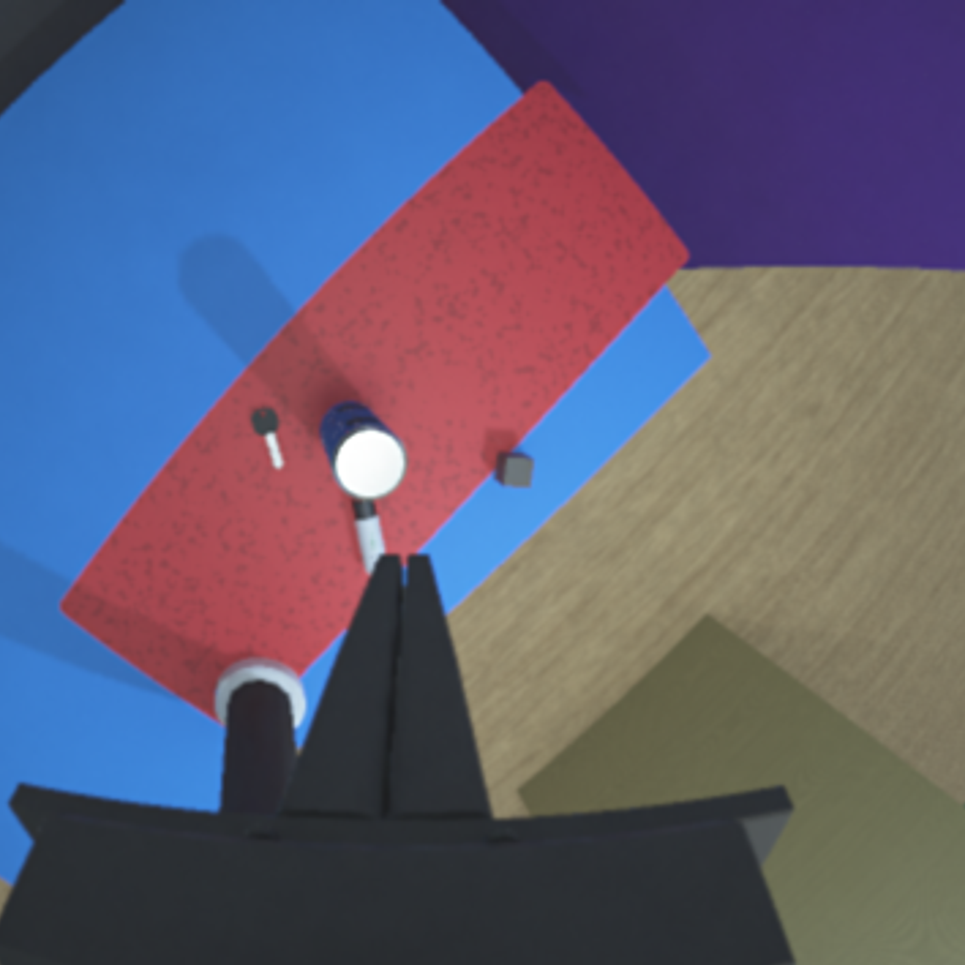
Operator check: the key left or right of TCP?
left
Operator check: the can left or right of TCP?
left
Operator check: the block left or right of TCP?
right
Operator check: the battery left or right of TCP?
left
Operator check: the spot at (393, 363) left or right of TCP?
left
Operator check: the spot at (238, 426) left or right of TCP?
left
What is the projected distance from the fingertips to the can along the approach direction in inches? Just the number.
10.6
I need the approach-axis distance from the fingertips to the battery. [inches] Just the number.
14.4
